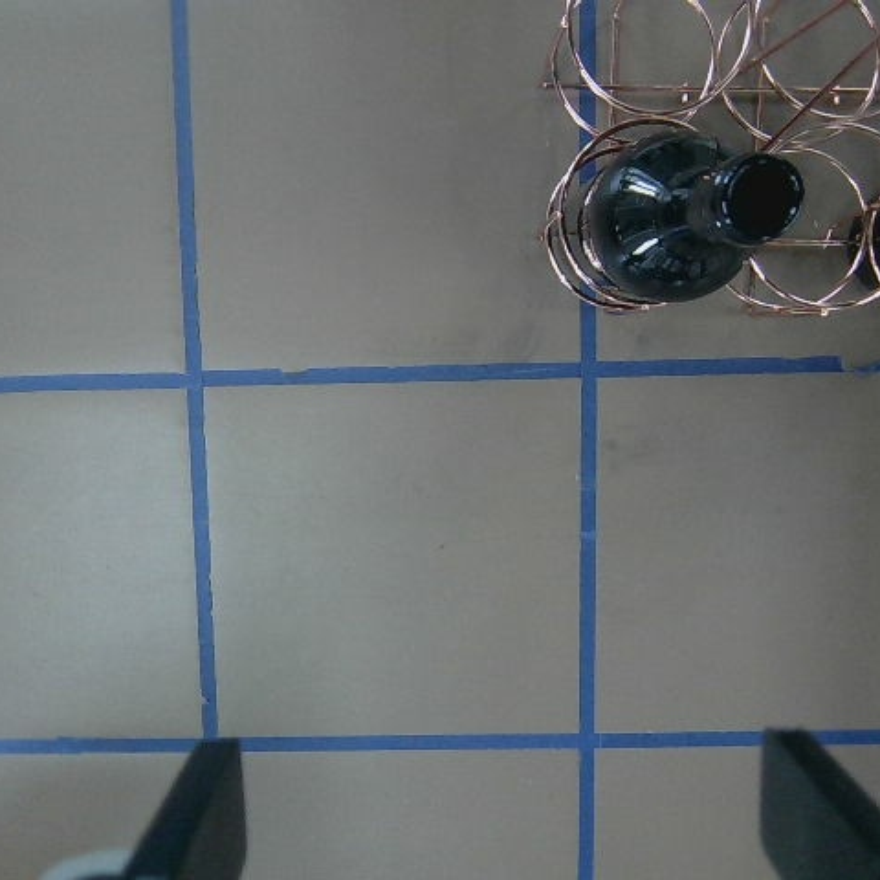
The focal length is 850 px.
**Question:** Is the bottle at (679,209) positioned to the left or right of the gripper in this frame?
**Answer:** right

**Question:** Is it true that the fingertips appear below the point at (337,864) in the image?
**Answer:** no

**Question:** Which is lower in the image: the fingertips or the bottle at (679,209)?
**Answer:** the fingertips

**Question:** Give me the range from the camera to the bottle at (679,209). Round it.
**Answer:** 33 cm

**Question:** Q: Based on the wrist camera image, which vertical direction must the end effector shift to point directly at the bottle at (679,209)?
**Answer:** up

